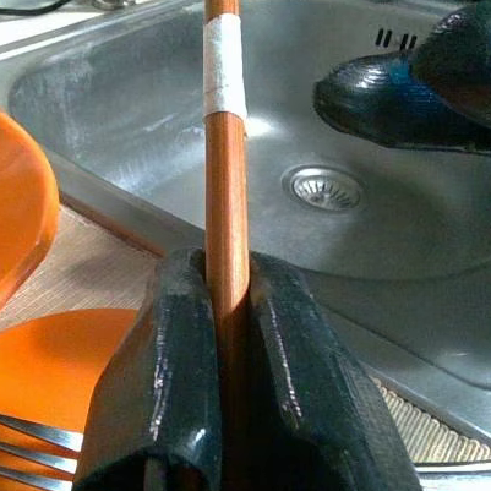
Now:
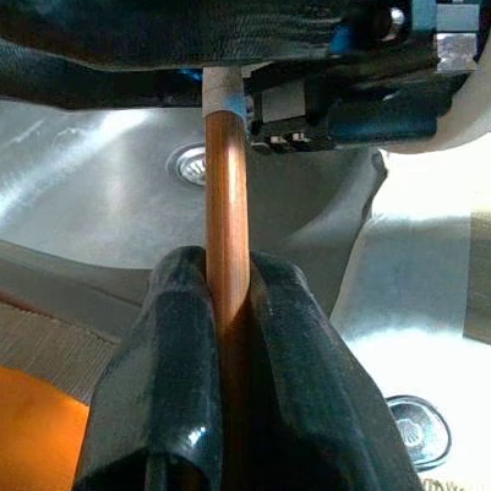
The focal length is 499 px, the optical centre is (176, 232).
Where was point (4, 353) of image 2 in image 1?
hidden
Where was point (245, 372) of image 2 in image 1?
on the gripper
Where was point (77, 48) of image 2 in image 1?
moved
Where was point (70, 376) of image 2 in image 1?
hidden
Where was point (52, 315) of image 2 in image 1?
hidden
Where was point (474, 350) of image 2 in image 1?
out of view
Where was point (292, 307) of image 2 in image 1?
on the gripper
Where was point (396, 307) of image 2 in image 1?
out of view
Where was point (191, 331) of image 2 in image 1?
on the gripper
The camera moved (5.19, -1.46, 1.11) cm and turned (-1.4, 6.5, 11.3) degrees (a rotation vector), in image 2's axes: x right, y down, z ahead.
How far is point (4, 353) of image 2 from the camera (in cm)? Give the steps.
In image 1: hidden, so can't triangulate
Depth ≈ 17.8 cm
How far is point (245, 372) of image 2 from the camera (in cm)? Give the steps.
In image 1: it moves with the camera, so can't triangulate
Depth ≈ 7.5 cm
